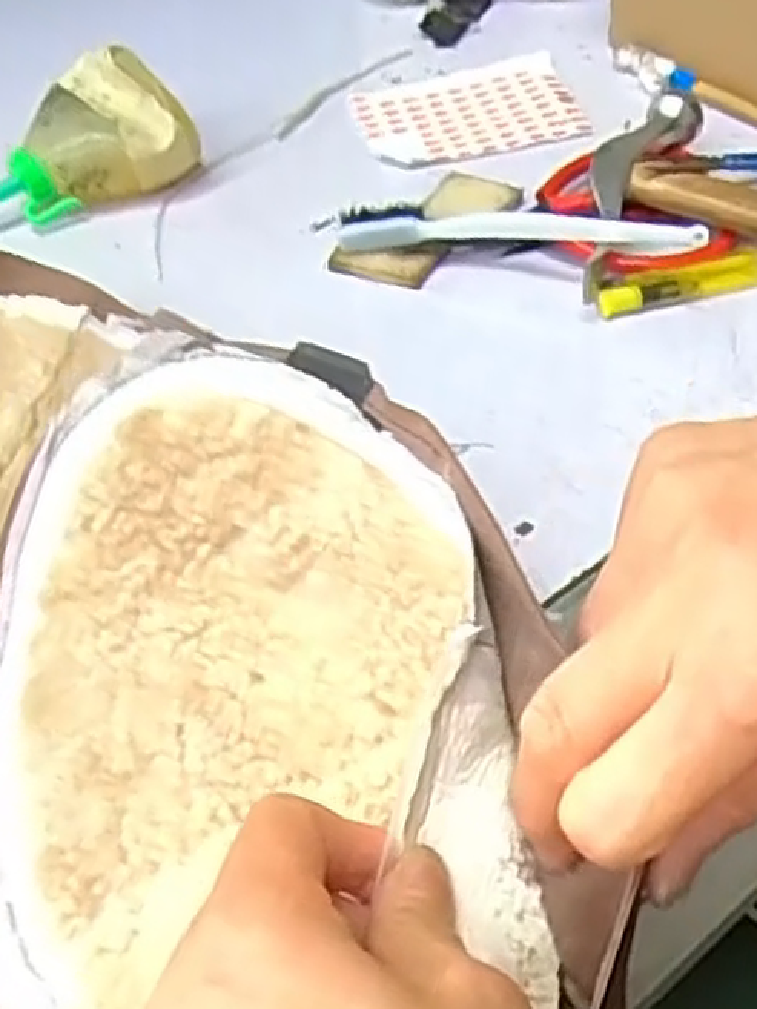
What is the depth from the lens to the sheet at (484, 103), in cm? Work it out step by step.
Edges: (362, 140), (571, 93)
Actual size across the line of sight ≈ 11.8 cm
Apparent size = sqrt((571 - 362)^2 + (140 - 93)^2) = 214 px
Focal length ≈ 1110 px
Distance = focal length * actual size / apparent size = 1110 * 11.8 / 214 = 61.2 cm
